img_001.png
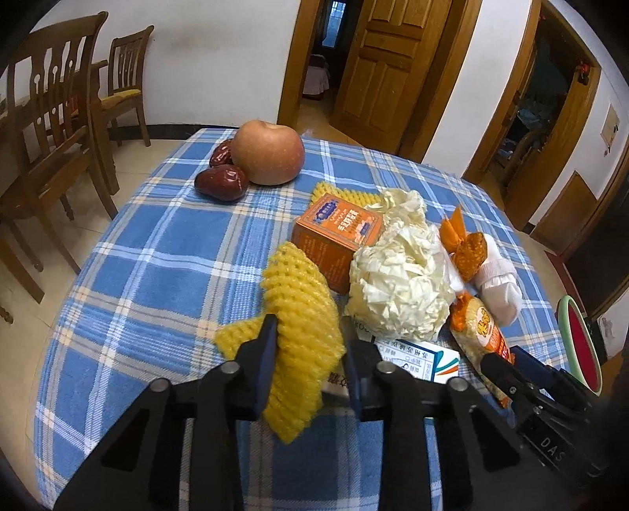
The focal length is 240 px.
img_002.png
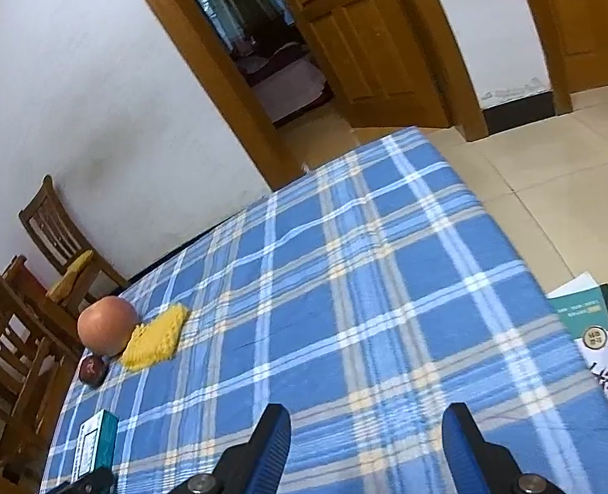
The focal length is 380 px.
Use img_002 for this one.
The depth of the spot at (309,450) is 18.0 cm.
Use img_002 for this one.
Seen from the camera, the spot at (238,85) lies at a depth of 151.8 cm.
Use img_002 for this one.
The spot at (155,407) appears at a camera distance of 28.6 cm.
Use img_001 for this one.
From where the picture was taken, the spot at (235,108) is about 125.9 cm away.
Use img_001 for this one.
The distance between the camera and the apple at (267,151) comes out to 20.1 cm.
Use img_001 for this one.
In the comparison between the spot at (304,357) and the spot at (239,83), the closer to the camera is the spot at (304,357).
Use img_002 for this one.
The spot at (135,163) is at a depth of 163.7 cm.
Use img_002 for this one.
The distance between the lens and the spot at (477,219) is 24.4 cm.
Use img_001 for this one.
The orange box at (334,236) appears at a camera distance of 14.3 cm.
